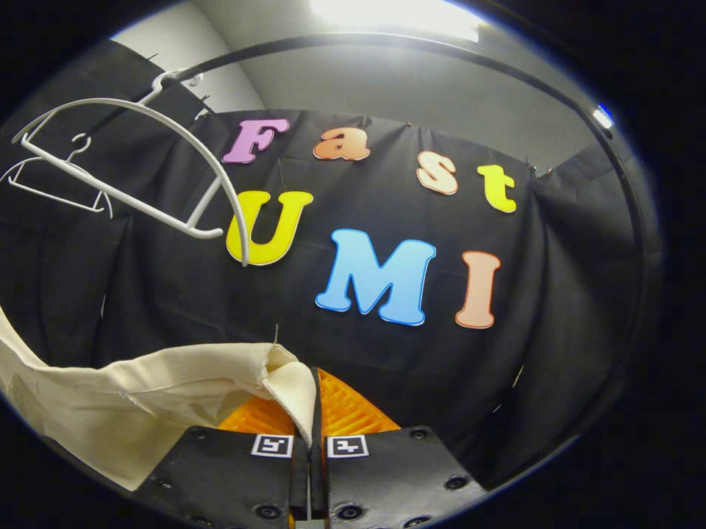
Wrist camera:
sensor-to-surface at [482, 234] distance: 30.4in.
the surface at [192, 430] distance from viewpoint: 1.9in.
the surface at [220, 113] / the surface at [192, 430] distance: 60.9in.
camera depth of the surface at [448, 367]: 26.4in.
the surface at [467, 122] depth estimate: 70.6in.
distance between the surface at [194, 305] and the surface at [448, 367]: 35.1in.
the surface at [220, 113] z-depth: 36.8in.
